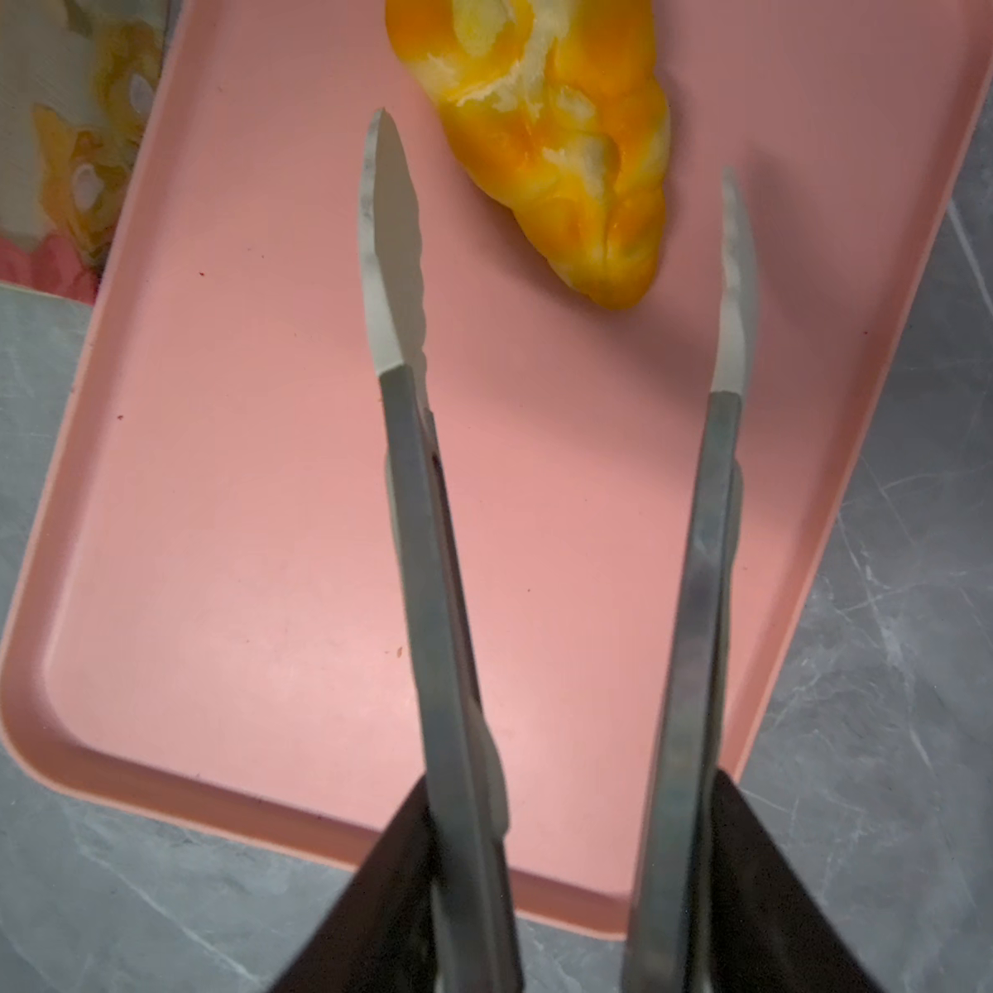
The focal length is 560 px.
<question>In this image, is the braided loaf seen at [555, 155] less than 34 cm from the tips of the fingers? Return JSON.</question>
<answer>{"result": true}</answer>
